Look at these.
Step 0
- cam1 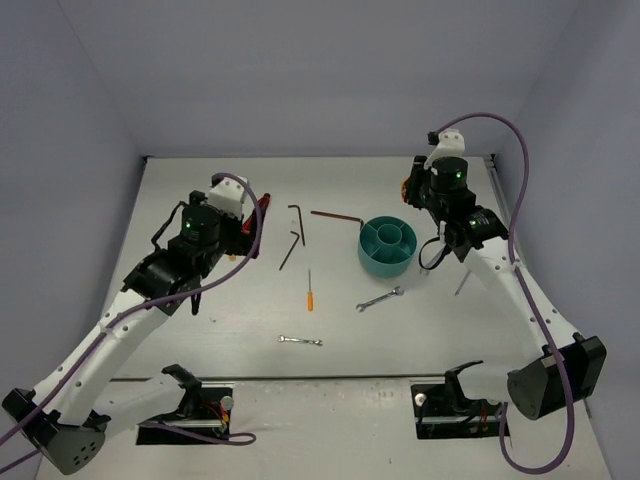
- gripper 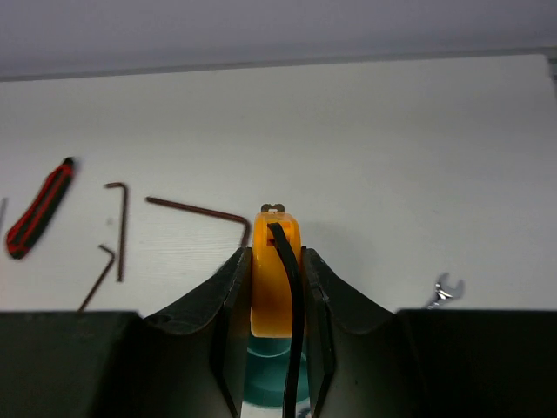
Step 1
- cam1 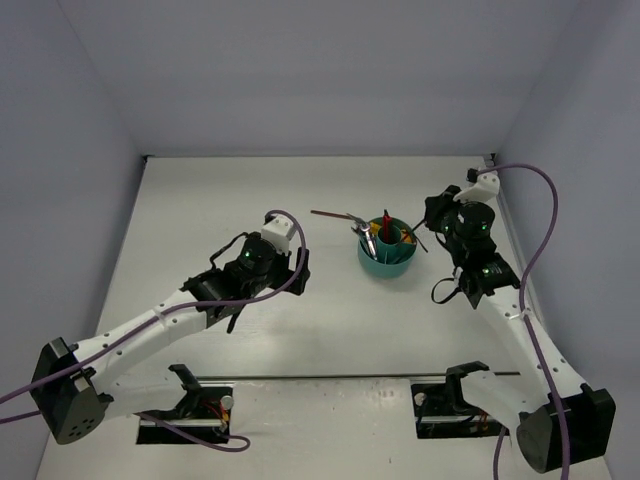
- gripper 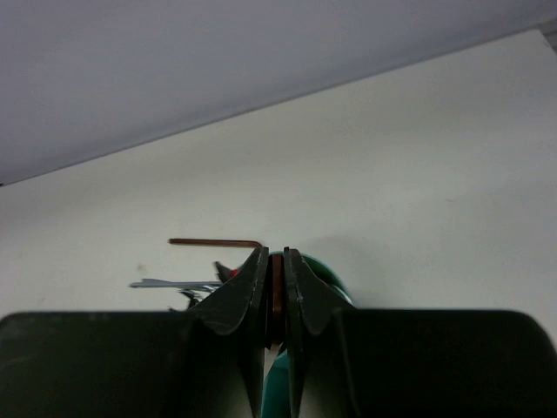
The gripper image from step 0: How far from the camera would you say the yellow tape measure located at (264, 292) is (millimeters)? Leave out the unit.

136

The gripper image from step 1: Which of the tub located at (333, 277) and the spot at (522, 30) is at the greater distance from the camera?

spot at (522, 30)

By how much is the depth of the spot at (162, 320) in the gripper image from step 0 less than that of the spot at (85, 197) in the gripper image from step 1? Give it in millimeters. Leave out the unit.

573

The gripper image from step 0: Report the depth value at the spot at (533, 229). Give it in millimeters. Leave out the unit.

406

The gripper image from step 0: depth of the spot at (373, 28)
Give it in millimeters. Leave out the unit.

486

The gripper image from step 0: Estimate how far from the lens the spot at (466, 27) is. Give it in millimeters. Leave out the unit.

477

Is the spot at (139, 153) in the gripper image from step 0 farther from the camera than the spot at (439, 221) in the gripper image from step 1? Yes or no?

Yes.

